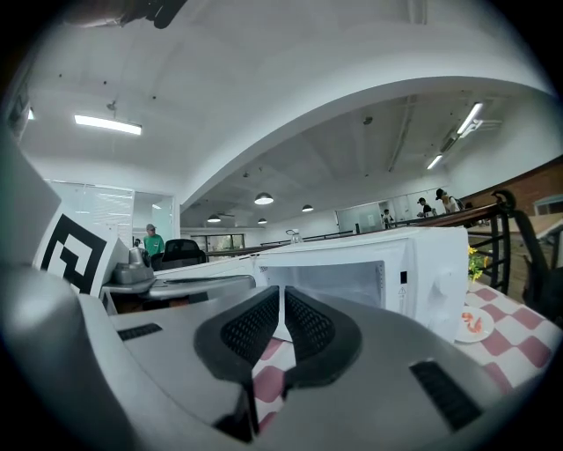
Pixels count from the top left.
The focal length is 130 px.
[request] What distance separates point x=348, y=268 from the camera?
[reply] 45 centimetres
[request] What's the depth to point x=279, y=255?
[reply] 30 centimetres
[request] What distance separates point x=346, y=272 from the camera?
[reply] 45 centimetres
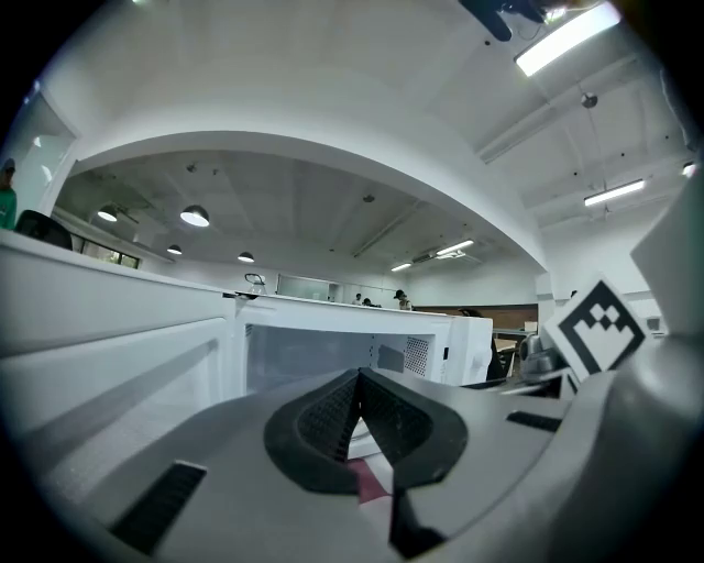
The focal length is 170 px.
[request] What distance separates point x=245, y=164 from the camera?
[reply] 237 centimetres
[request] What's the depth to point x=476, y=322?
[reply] 25 centimetres
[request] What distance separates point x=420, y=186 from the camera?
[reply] 131 centimetres
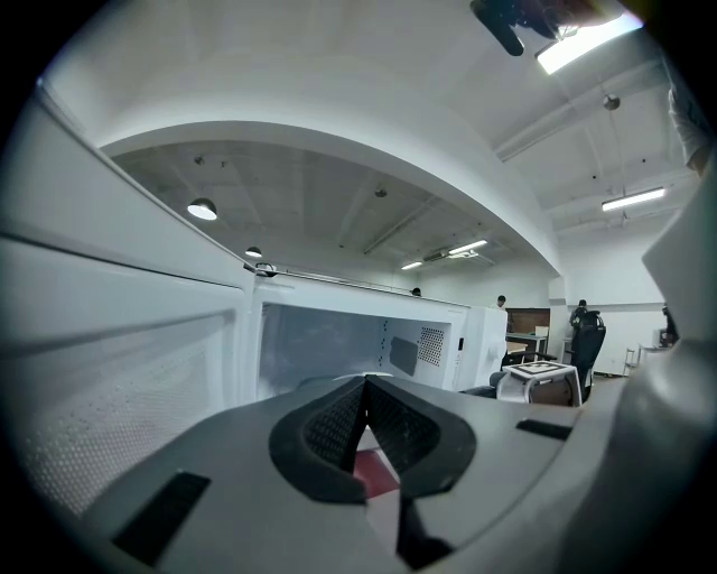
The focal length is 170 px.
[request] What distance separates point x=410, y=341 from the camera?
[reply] 35 centimetres
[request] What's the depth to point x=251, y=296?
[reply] 14 centimetres
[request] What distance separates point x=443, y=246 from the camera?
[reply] 487 centimetres
